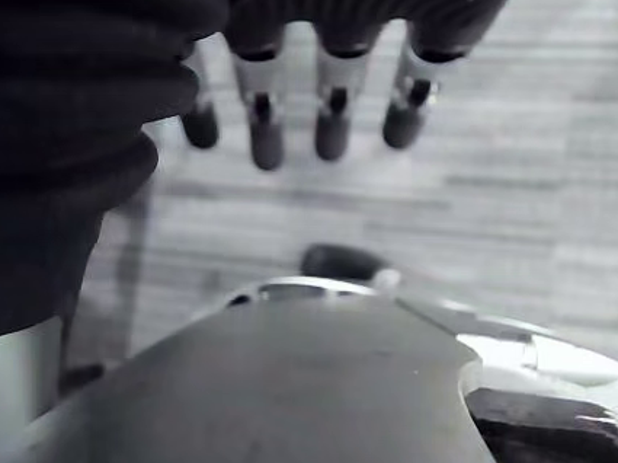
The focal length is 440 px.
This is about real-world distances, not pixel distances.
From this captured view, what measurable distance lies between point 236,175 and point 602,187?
0.45 metres

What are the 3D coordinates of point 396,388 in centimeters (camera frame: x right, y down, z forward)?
(2.0, 3.6, 10.2)

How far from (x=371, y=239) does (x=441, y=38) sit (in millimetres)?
460

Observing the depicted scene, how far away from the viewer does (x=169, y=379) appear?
80 millimetres

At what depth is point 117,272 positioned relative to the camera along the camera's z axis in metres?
0.61

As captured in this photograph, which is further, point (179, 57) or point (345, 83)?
point (345, 83)

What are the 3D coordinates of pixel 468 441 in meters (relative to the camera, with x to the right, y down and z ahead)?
(0.027, 0.035, 0.075)

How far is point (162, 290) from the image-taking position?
1.974ft

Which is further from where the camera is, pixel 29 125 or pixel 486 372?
pixel 486 372

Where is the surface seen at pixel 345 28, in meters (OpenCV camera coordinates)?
(0.008, -0.044, 0.092)

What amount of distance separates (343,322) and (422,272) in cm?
42.2

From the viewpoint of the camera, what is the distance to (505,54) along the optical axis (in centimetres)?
53.0

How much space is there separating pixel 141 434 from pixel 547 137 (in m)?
0.57

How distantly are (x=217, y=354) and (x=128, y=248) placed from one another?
22.12 inches

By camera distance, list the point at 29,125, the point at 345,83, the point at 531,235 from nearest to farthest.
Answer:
the point at 29,125 < the point at 345,83 < the point at 531,235

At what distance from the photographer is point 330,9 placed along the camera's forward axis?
86 mm

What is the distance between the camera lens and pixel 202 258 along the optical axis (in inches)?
23.32

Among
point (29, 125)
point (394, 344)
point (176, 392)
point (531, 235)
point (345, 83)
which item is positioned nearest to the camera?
point (29, 125)

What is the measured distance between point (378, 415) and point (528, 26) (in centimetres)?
58.0

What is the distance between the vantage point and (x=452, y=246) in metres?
0.53

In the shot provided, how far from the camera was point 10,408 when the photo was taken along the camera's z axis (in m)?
0.06

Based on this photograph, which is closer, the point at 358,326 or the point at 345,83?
the point at 358,326

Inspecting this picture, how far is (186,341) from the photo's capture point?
0.10 m
